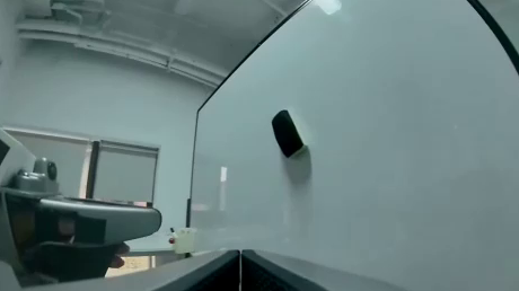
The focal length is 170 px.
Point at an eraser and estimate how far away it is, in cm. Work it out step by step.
Location: (288, 134)
Endpoints: (276, 113), (295, 153)
Apparent size = √((295 - 276)² + (153 - 113)²) = 44 px
Physical size ≈ 9.8 cm
Distance from the camera = focal length · physical size / apparent size = 170 · 9.8 / 44 = 37.9 cm
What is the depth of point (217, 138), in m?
0.715
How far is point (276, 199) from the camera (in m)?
0.398
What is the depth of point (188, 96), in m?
2.127
